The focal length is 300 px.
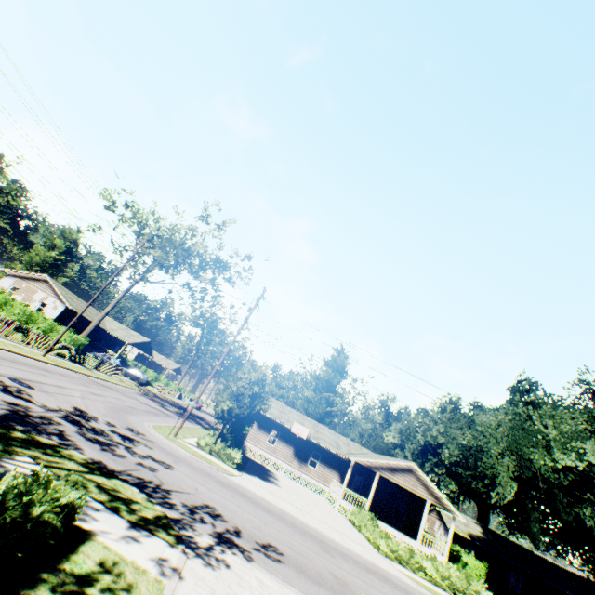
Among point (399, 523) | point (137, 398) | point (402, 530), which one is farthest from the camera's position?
point (399, 523)

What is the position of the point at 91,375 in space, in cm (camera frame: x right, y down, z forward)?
(-1791, 675, 2588)

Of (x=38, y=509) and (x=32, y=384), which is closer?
(x=38, y=509)

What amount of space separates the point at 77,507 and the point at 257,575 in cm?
493

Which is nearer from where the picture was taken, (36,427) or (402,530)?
(36,427)

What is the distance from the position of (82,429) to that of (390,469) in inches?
1030

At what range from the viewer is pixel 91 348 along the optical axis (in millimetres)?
48219

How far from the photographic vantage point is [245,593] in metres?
6.45

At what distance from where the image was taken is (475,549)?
35000mm

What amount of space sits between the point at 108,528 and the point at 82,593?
1.80m

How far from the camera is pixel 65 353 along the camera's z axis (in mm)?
26797

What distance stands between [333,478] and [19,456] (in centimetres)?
3086

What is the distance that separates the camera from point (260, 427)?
32.8 meters

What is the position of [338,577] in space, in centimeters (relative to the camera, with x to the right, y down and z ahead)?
(149, 1007, 1069)

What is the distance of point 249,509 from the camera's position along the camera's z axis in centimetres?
1292

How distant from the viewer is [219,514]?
1036cm

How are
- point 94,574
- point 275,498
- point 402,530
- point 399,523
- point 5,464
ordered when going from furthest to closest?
point 399,523 > point 402,530 > point 275,498 > point 5,464 > point 94,574

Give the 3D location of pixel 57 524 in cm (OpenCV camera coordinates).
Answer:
(-382, 362, 473)

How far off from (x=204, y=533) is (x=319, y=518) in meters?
14.3

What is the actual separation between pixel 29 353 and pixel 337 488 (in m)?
27.5

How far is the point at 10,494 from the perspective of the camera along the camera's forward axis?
13.5ft

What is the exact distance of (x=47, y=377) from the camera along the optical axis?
53.8 ft

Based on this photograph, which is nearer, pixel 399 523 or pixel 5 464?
pixel 5 464
